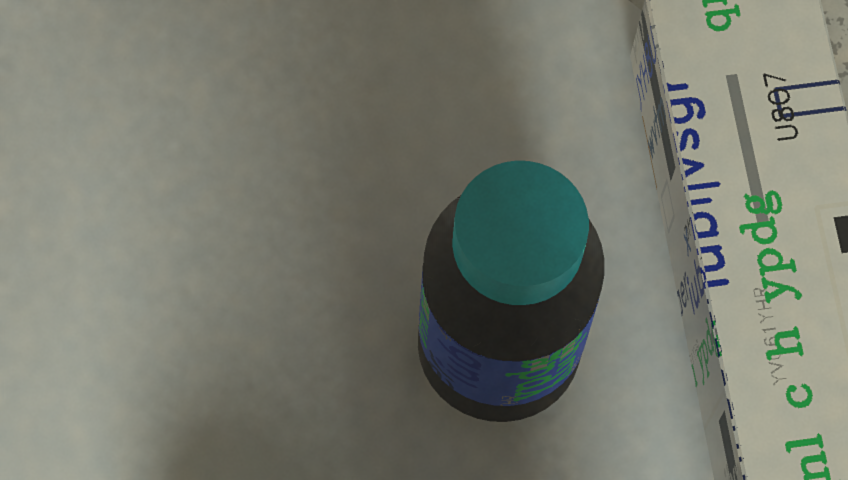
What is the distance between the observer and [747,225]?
54.9 centimetres

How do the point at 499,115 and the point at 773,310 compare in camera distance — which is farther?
the point at 499,115

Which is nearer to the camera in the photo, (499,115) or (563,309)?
(563,309)

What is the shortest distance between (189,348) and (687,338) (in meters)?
0.129

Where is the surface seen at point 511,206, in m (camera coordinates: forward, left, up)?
(0.495, -0.020, 0.007)

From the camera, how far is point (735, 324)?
54.0 centimetres

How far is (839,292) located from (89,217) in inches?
7.70

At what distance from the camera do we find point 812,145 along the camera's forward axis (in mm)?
557

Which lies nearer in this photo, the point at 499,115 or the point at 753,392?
the point at 753,392

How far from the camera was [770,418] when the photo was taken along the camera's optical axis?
0.531 metres

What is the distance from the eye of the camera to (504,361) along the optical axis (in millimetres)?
519

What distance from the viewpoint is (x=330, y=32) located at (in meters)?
0.605

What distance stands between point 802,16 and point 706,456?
4.55 inches

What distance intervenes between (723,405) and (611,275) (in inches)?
2.30

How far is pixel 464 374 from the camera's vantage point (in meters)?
0.538

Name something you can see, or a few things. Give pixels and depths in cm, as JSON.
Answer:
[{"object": "bottle", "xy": [509, 292], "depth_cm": 49.3}]

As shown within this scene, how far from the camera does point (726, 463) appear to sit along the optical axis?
1.786ft

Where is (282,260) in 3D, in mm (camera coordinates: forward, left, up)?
(581, 37, -5)
